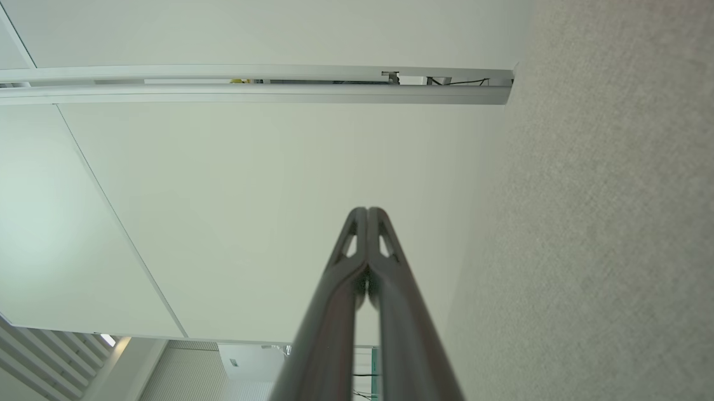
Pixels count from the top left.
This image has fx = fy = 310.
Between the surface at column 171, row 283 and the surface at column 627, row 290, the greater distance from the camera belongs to the surface at column 171, row 283.
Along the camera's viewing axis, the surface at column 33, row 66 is 73 centimeters out.
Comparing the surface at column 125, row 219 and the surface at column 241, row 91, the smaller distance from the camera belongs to the surface at column 241, row 91.
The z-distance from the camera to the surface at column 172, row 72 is 69 centimeters.
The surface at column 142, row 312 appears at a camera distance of 131 centimeters.
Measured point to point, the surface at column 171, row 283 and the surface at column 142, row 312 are 30 centimeters apart.
